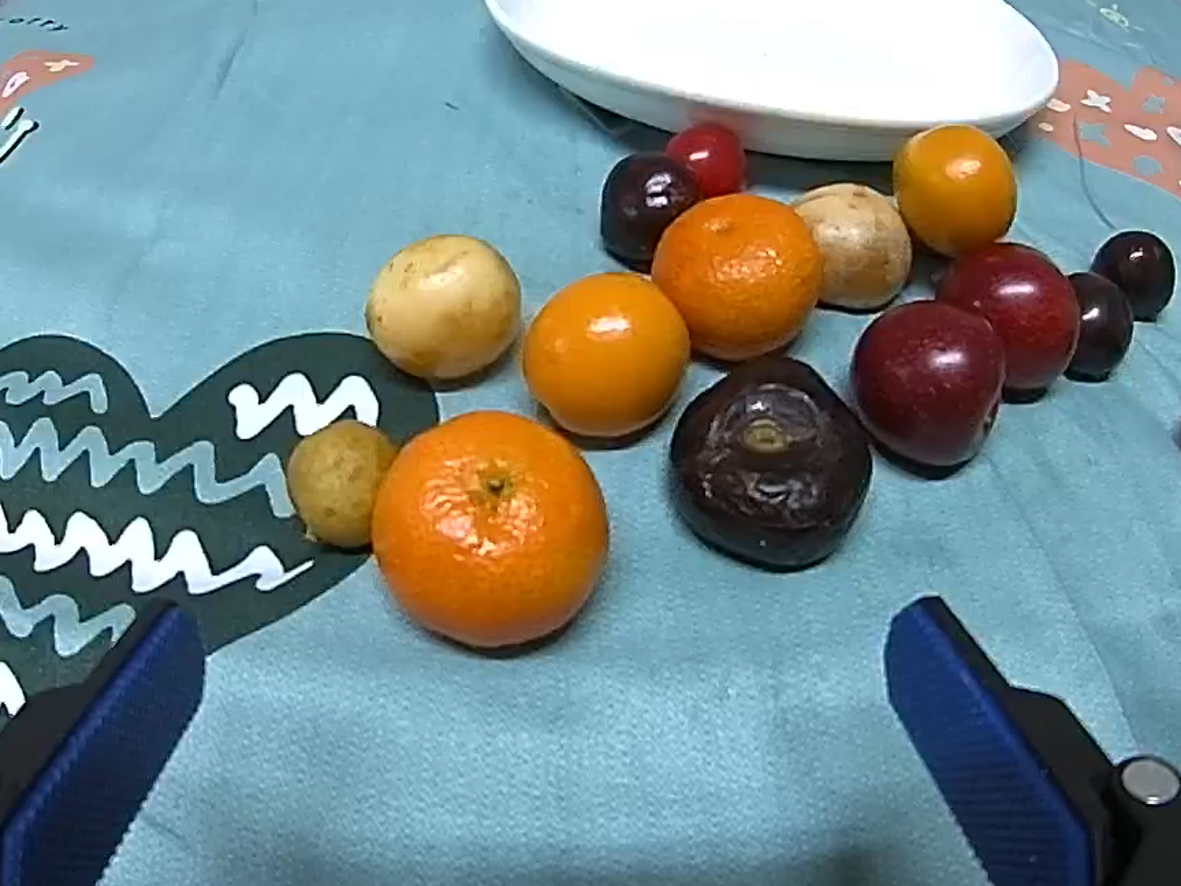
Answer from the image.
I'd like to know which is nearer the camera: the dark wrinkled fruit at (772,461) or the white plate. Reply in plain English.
The dark wrinkled fruit.
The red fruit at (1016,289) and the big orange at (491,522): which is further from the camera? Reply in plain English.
The red fruit, I'd say.
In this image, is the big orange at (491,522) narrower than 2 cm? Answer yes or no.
no
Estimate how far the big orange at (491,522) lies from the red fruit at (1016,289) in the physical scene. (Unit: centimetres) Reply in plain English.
Approximately 14.6 cm.
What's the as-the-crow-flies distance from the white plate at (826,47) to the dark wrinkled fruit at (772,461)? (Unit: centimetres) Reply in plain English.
Approximately 26.7 cm.
